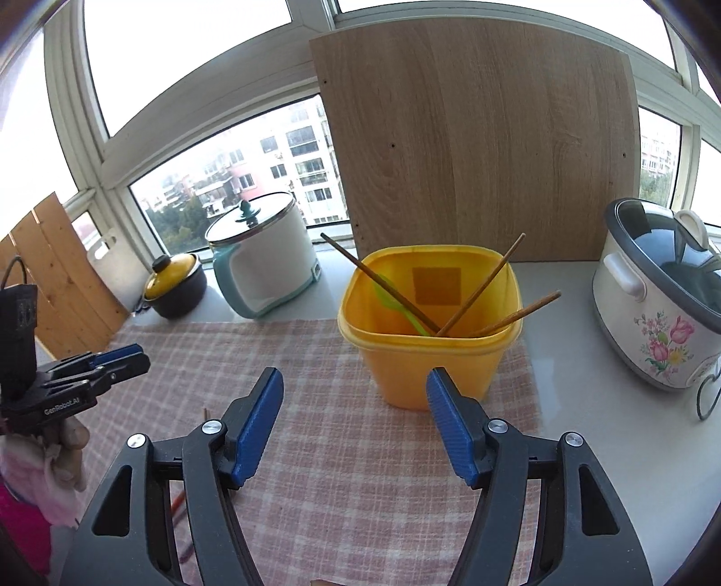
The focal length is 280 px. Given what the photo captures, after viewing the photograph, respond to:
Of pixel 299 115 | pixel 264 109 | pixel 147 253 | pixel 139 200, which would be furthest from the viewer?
pixel 147 253

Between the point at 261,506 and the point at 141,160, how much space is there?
733 mm

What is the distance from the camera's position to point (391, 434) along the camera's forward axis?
0.270 meters

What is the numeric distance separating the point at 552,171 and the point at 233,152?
24.43 inches

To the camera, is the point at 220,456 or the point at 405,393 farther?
the point at 405,393

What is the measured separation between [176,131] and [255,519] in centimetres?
67.4

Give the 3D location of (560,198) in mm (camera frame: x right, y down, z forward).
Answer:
(329, -164, 334)

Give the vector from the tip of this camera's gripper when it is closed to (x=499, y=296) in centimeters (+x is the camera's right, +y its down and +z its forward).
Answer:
(13.4, -4.0, 10.6)

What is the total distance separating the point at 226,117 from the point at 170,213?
0.380 m

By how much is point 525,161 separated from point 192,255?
0.681 m

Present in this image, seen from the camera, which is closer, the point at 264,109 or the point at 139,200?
the point at 264,109

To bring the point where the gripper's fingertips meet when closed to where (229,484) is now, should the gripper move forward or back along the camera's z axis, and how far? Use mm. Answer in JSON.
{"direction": "back", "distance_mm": 69}

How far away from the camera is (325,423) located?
298mm

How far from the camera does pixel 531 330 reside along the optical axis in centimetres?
31.9

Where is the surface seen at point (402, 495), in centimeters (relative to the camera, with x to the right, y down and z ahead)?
(4.5, 18.9, 21.8)

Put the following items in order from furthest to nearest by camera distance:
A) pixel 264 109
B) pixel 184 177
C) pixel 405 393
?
pixel 184 177
pixel 264 109
pixel 405 393

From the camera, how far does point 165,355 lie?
1.459 feet

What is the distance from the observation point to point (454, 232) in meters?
0.418

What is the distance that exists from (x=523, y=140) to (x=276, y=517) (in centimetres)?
57.7

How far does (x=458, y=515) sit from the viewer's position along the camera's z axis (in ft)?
0.615

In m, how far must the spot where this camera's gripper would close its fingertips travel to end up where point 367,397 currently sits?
0.198

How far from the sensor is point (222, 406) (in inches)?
13.34

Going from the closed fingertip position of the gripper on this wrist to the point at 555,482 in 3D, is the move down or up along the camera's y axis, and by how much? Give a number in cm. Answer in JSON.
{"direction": "down", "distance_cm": 1.8}

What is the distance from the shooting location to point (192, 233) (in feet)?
2.241

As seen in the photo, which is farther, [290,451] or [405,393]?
[290,451]

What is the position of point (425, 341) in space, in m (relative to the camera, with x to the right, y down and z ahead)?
(0.046, 0.027, 0.179)

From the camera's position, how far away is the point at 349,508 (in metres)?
0.217
